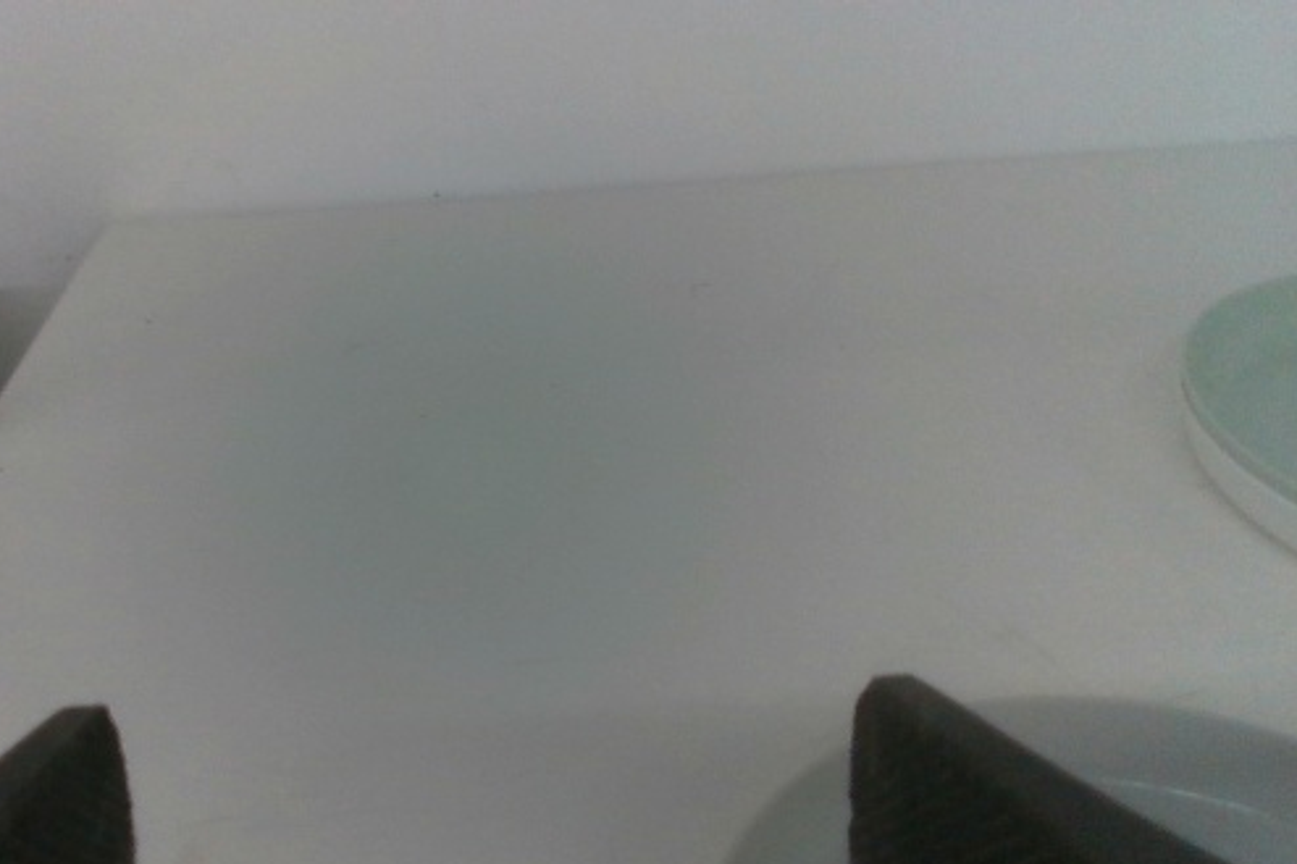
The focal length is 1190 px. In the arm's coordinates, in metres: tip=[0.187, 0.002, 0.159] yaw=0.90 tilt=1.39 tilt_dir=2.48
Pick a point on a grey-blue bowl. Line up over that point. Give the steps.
Grey-blue bowl: pixel (807, 841)
Where the gripper would land: below the image
Gap right in the image ≈ 0.065 m
Gap up in the image ≈ 0.095 m
Image right, in the arm's axes = (cos(yaw), sin(yaw)) = (cos(0.90), sin(0.90)) = (0.622, 0.783)
Image up, in the arm's axes = (-sin(yaw), cos(yaw)) = (-0.783, 0.622)
Move = gap right · image right + gap up · image up = 0.065 · (0.622, 0.783) + 0.095 · (-0.783, 0.622) = (-0.034, 0.110) m
New position = tip + move = (0.187, 0.002) + (-0.034, 0.110) = (0.153, 0.112) m
Distance to move = √((-0.034)² + 0.110²) = 0.115 m
Already lined up (within 0.02 m)? 0.115 ≥ 0.02, so no
